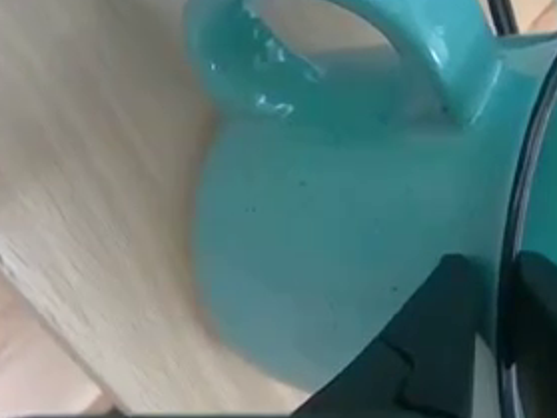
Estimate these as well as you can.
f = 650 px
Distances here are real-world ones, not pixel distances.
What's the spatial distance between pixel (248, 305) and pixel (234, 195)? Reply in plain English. A string stretched from pixel (248, 305) to pixel (234, 195) would measure 1.1 inches.
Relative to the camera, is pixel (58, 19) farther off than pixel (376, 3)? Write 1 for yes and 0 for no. 1
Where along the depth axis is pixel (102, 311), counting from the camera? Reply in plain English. The distance from the camera to pixel (102, 311) is 6.8 inches.
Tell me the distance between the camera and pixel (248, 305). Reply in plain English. The distance between the lens and pixel (248, 305) is 6.6 inches.
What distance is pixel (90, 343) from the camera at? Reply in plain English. In this image, the depth of pixel (90, 343) is roughly 6.8 inches.
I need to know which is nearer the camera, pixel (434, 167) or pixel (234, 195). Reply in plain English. Weighing pixel (434, 167) against pixel (234, 195) for camera distance, the nearer is pixel (434, 167).
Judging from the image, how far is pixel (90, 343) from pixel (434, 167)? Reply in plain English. A string stretched from pixel (90, 343) to pixel (434, 167) would measure 3.9 inches.
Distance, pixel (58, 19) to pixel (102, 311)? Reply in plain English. The distance from pixel (58, 19) to pixel (102, 311) is 2.7 inches.
